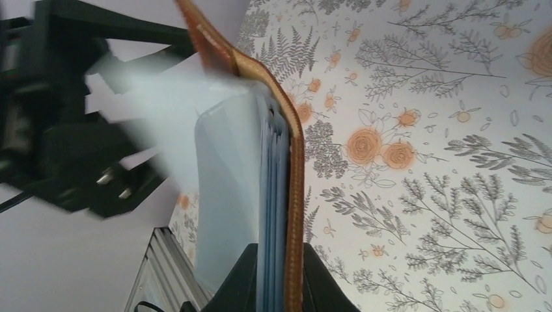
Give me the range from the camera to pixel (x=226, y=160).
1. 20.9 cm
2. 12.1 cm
2
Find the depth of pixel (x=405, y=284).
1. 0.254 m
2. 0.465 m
1
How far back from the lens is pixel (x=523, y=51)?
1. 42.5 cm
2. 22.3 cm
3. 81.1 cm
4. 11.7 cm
2
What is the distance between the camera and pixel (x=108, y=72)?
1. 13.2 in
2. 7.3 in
2
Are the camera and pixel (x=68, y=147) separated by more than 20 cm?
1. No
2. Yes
1
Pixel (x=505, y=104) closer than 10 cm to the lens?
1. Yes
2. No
2
